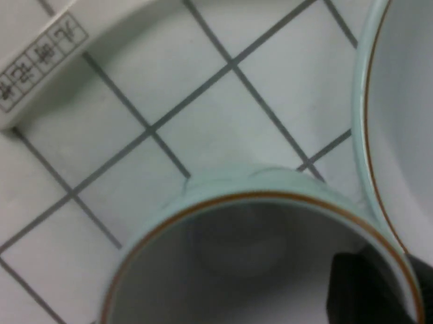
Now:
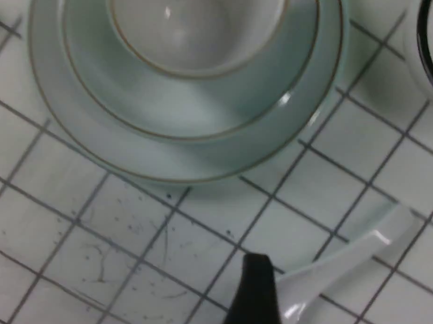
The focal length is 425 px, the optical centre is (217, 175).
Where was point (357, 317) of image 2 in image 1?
out of view
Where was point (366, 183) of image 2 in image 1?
out of view
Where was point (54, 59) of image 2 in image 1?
[393, 80]
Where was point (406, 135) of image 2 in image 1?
out of view
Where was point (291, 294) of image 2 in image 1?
out of view
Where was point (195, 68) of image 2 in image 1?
out of view
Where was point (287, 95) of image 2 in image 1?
out of view
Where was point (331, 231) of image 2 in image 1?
out of view
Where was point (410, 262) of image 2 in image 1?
out of view
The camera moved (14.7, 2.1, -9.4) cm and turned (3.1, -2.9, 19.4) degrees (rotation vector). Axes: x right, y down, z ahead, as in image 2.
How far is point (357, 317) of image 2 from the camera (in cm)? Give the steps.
Match in image 1: out of view, so can't triangulate
Estimated depth ~ 28.0 cm
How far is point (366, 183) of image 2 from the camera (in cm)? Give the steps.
Match in image 1: out of view, so can't triangulate
Estimated depth ~ 27.3 cm
